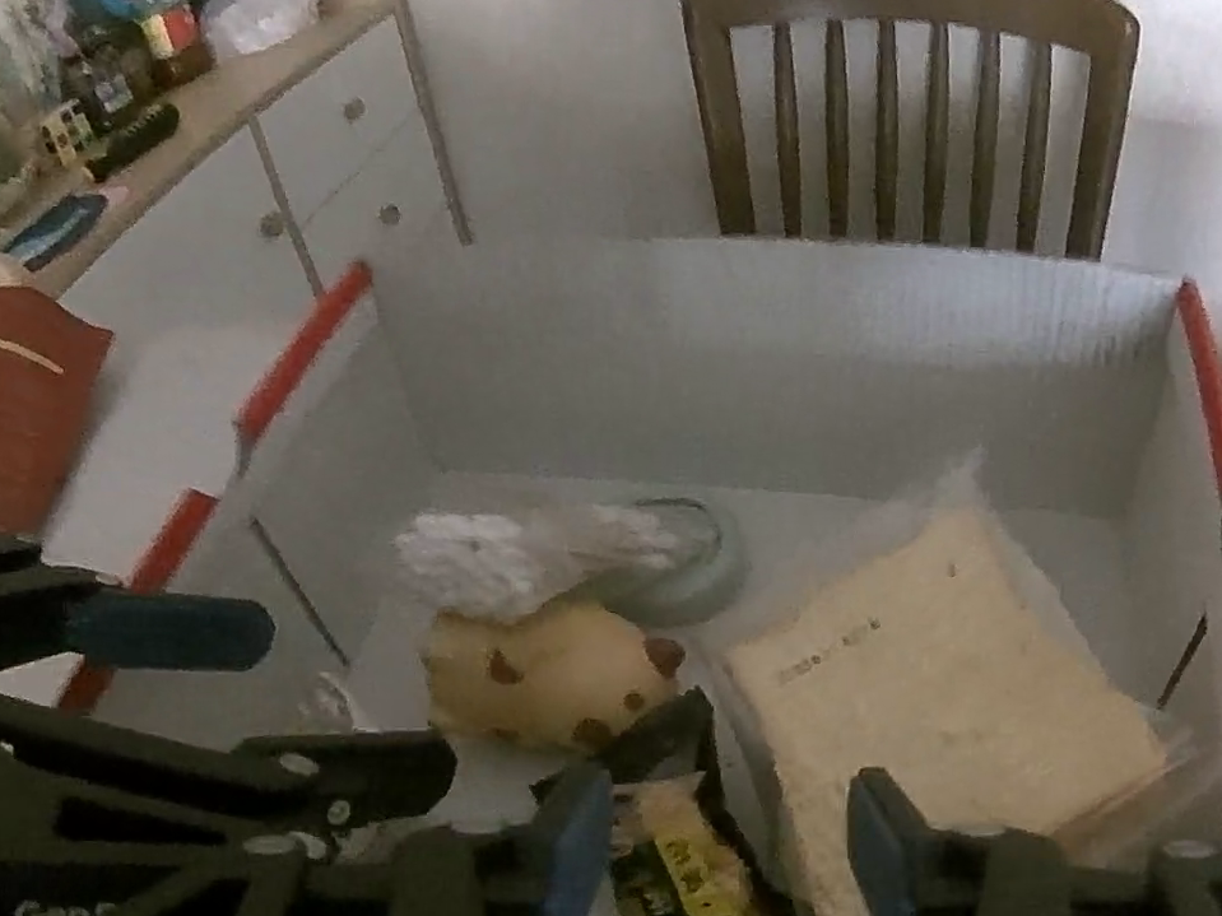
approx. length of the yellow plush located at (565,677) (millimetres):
74
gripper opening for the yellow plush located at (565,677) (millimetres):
43
